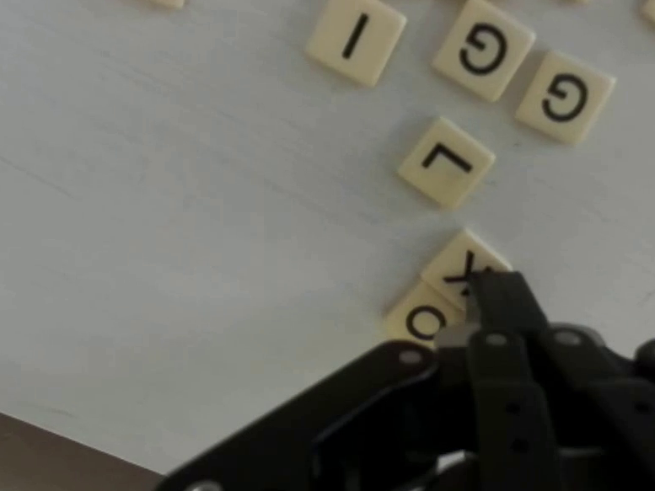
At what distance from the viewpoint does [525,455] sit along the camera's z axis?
8.5cm

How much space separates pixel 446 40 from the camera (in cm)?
14.4

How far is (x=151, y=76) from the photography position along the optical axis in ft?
0.513

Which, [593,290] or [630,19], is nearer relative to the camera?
[630,19]

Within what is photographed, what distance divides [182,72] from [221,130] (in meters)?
0.017

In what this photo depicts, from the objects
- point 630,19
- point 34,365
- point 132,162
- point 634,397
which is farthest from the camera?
point 34,365

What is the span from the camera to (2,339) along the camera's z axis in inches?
7.58

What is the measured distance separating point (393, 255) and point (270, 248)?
34mm

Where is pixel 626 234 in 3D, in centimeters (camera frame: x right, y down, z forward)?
(8.2, -0.3, 16.3)

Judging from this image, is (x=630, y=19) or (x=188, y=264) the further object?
(x=188, y=264)

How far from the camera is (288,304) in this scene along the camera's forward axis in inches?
7.07

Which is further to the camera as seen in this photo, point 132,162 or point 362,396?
point 132,162

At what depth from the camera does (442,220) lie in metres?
0.165

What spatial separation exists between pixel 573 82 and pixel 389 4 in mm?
48

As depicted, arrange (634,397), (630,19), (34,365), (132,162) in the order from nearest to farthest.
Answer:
1. (634,397)
2. (630,19)
3. (132,162)
4. (34,365)

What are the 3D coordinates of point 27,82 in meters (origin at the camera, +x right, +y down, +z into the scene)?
(-0.073, -0.040, 0.160)

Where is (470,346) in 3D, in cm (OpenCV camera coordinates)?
(2.9, 2.1, 12.4)

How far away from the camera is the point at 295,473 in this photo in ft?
0.301

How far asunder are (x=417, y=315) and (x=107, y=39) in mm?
107

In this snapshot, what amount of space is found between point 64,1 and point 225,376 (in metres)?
0.110

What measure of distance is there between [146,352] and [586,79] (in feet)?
0.473

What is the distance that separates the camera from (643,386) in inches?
3.91

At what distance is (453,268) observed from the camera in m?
0.169
